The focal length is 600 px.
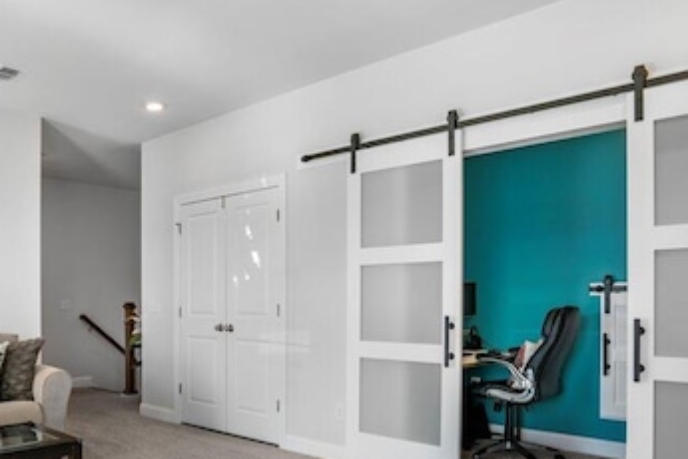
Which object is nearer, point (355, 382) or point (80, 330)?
point (355, 382)

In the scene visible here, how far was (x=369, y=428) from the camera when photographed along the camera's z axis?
411 cm

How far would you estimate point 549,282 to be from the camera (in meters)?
5.35

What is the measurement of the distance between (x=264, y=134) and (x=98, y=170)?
3.19 m

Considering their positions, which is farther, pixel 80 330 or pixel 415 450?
pixel 80 330

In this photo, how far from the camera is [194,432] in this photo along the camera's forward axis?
16.4 feet

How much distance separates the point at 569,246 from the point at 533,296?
495 millimetres

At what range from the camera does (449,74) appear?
410 centimetres

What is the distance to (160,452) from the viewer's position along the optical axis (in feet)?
14.0

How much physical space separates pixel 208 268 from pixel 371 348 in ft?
6.09

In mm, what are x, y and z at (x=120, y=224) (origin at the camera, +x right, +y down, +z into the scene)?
(-3207, -78, 8214)

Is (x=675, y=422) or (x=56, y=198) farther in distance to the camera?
(x=56, y=198)

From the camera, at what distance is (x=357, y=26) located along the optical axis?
3.85 metres

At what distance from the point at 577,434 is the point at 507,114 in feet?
9.14

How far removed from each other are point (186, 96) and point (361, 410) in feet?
9.22

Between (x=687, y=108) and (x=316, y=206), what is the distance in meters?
2.29

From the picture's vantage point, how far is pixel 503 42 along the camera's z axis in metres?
3.91

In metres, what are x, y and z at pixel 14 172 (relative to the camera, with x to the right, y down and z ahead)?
(-2.84, -0.50, 4.86)

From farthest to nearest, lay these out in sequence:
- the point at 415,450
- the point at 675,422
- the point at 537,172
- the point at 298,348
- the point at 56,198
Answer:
the point at 56,198, the point at 537,172, the point at 298,348, the point at 415,450, the point at 675,422

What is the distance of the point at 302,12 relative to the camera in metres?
3.61

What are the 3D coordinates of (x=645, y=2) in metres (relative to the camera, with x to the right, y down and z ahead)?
(1.46, -1.10, 3.49)

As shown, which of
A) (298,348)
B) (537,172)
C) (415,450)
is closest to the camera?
(415,450)

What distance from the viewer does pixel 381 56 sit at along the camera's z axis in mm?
4345
